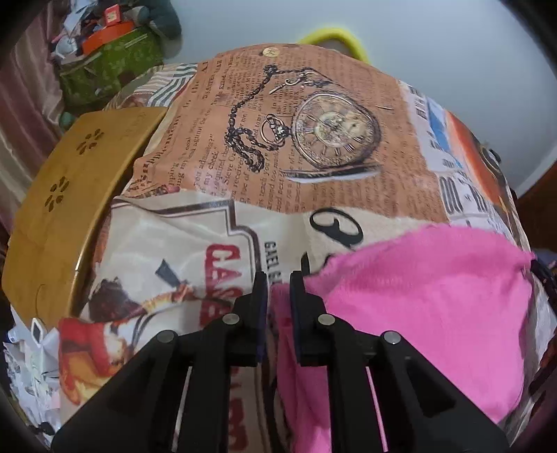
1. Tell me the distance between the surface at <240, 132> and the surface at <282, 99>. [m] No need to be exact.
The real-world distance between the surface at <240, 132> and the surface at <282, 99> is approximately 0.09 metres.
2. Measured from the camera, is the surface at <380, 263> farther than the surface at <292, 174>? (Y/N)
N
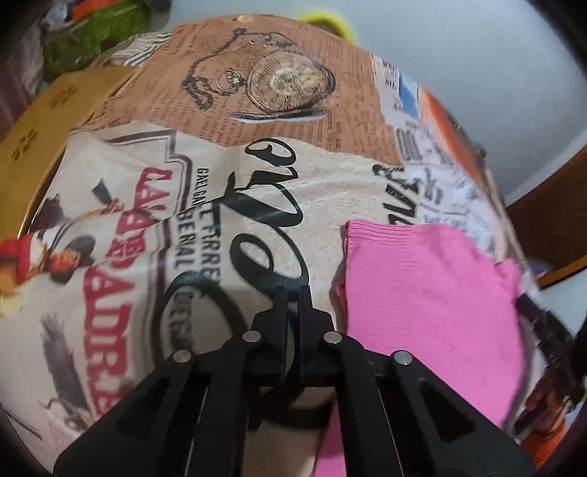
3. Tell me the distance between the surface at <179, 66> and the surface at <178, 187>. [m] No need to be exact.
The real-world distance between the surface at <179, 66> and the surface at <178, 187> is approximately 0.22 metres.
4. Measured from the camera, is the surface at <178, 187> farther than the surface at <249, 378>? (Y/N)
Y
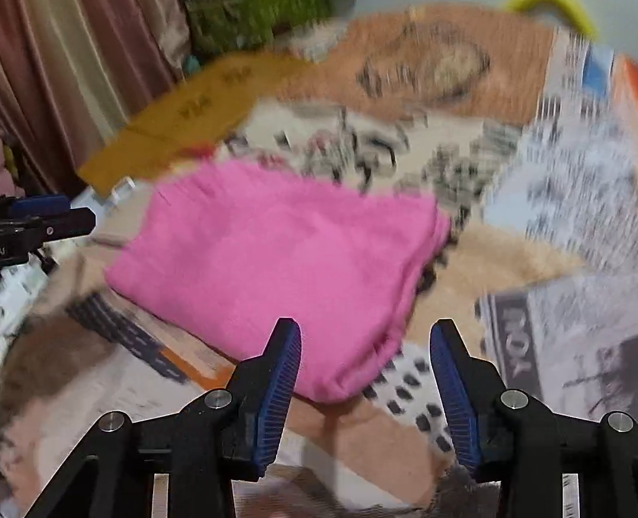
5. Tell me the distance between the surface at <339, 231> and the surface at <481, 174>. [m] No need to be exact.
The real-world distance between the surface at <339, 231> and the surface at <481, 174> is approximately 0.14 metres.
6. Measured from the camera, is the surface at <469, 108> farther than the surface at <247, 94>? (Y/N)
N
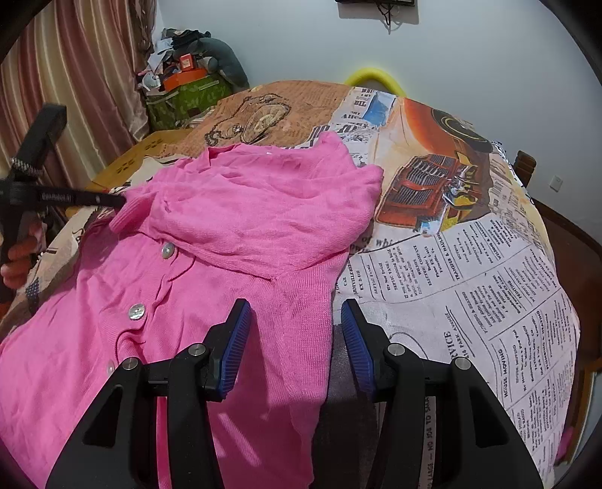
7. Tell me the distance between the surface at <303, 366> and the surface at <292, 76>. [m] No need to be exact.
The real-world distance between the surface at <303, 366> and the surface at <292, 76> is approximately 1.54 metres.
8. Measured from the camera, is the surface at <228, 222> farther than the surface at <292, 76>? (Y/N)
N
